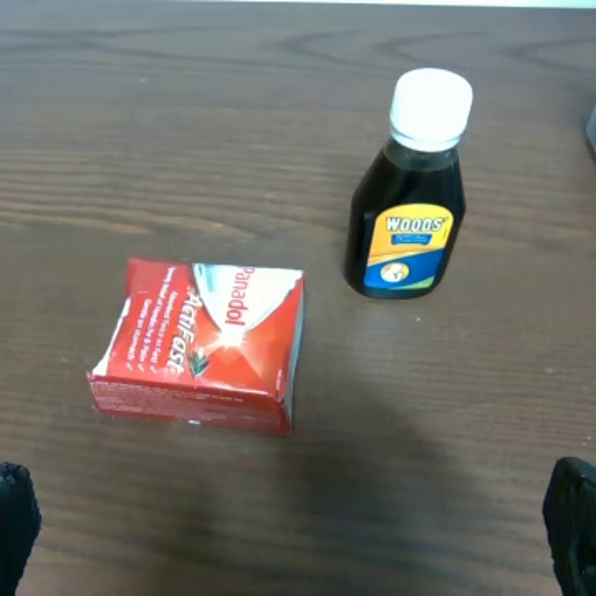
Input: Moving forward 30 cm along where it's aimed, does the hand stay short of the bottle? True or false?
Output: False
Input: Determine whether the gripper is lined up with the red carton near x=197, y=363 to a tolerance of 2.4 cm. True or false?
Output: False
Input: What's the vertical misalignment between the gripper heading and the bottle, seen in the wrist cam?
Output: 0.5 cm up
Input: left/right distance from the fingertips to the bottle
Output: 5.7 cm right
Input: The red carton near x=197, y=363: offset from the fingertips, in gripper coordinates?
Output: 3.2 cm left, 4.8 cm down, 11.4 cm forward
